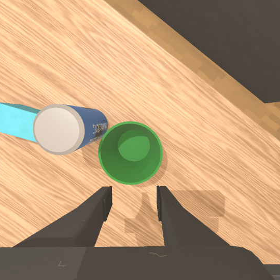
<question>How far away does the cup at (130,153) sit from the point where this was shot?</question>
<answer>I'd estimate 34 cm.</answer>
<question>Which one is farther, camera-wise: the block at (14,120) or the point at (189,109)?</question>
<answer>The point at (189,109) is further away.</answer>
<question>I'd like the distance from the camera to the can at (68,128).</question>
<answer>Looks like 20 cm.</answer>
